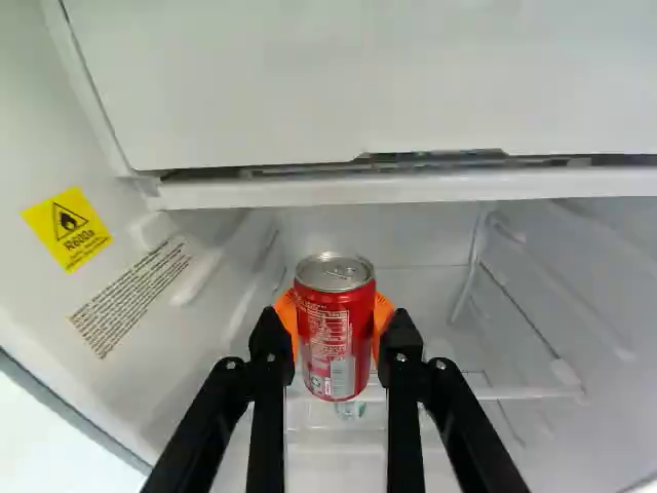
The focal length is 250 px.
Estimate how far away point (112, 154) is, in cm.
12.7
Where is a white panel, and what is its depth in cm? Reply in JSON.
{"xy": [360, 82], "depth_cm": 11.0}
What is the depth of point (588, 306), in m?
0.264
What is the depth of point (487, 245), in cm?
45.2
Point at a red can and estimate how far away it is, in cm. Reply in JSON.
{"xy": [335, 345], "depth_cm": 16.6}
